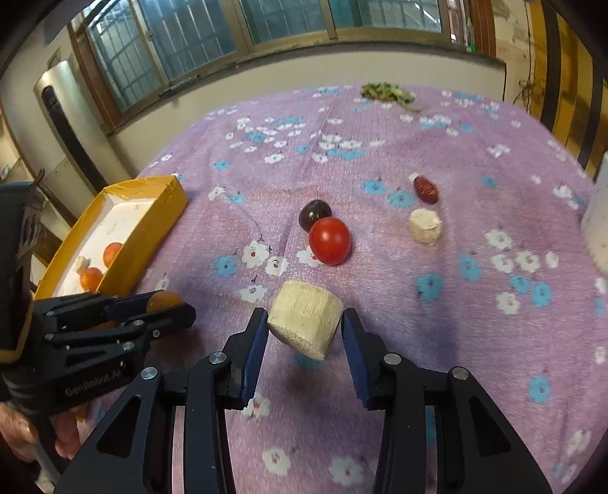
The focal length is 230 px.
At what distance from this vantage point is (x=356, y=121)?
0.310m

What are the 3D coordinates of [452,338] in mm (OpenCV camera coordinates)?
(91, 52, 114)

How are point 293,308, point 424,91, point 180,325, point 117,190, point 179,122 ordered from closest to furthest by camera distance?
point 293,308
point 180,325
point 117,190
point 424,91
point 179,122

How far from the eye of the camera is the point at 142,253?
0.206 metres

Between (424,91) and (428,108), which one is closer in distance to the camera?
(428,108)

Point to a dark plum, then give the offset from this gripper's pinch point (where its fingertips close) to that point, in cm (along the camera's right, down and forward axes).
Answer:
(314,215), offset (0.8, -6.5, 4.4)

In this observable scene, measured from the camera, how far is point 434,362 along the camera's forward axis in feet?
0.358

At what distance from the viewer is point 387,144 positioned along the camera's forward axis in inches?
9.90

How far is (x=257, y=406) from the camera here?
0.383 ft

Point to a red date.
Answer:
[426,189]

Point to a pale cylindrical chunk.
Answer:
(305, 319)

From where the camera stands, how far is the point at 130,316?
13.7 centimetres

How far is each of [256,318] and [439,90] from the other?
0.601 meters

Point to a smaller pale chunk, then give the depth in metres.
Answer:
(425,226), 0.148 metres

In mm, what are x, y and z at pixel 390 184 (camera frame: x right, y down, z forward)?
(85, -66, 205)

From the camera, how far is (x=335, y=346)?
13.1 cm

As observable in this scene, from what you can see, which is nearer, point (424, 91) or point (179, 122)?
point (424, 91)

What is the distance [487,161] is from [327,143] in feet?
0.692

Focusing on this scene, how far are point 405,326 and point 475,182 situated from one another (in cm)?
17.9

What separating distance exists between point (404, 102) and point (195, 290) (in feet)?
1.437

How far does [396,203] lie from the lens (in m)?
0.188

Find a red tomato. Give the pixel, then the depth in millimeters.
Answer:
[330,240], 152 millimeters
